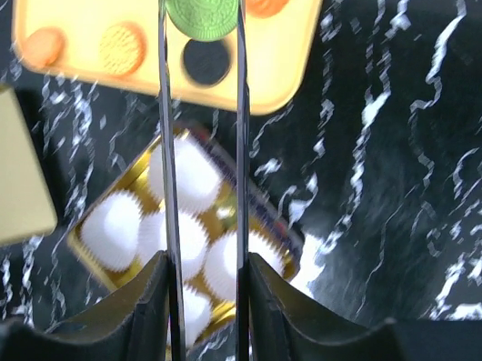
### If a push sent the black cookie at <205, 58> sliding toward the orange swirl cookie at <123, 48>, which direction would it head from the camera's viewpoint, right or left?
Left.

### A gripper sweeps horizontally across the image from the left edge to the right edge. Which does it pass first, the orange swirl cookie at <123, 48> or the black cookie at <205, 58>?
The orange swirl cookie.

